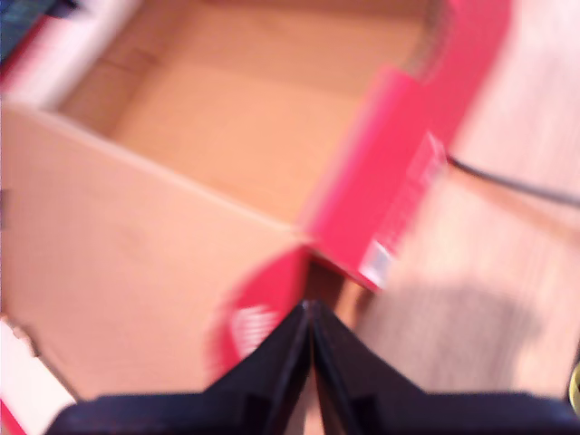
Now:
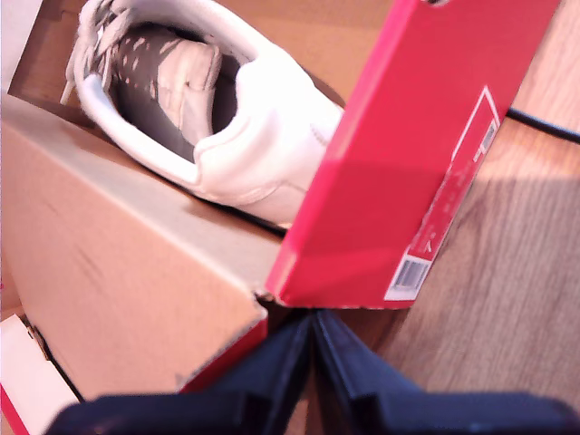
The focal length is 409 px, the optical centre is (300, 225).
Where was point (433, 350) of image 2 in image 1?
[388, 323]
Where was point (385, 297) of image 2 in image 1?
[360, 270]
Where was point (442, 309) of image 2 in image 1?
[396, 294]
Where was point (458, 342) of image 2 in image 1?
[405, 316]
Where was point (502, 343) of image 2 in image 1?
[436, 315]
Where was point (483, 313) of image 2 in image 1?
[424, 295]
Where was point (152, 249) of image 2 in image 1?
[215, 207]
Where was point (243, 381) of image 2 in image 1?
on the gripper
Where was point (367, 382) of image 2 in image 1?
on the gripper
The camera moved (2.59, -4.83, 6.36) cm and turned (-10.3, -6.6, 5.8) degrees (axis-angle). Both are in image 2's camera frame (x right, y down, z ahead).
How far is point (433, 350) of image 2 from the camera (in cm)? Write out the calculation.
In image 1: (388, 323)
Lens distortion: small
With the camera's turn undone = (388, 323) rotated by (10.3, 6.6, -5.8) degrees = (442, 238)
Shift in y = 238 - 350 = -112 px
Pixels from centre = 238 - 225 = 13 px
Depth = (focal length * move down - pixels from centre * move ahead) / shift = (409 * (-4.83) - 13 * 6.36) / (-112) = (-1975.47 - 82.68) / (-112) = -2058.15 / (-112) = 18.4 cm
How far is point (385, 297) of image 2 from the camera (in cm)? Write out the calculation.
In image 1: (360, 270)
Lens distortion: small
With the camera's turn undone = (360, 270) rotated by (10.3, 6.6, -5.8) degrees = (410, 188)
Shift in y = 188 - 297 = -109 px
Pixels from centre = 188 - 225 = -37 px
Depth = (focal length * move down - pixels from centre * move ahead) / shift = (409 * (-4.83) - (-37) * 6.36) / (-109) = (-1975.47 - (-235.32)) / (-109) = -1740.15 / (-109) = 16.0 cm
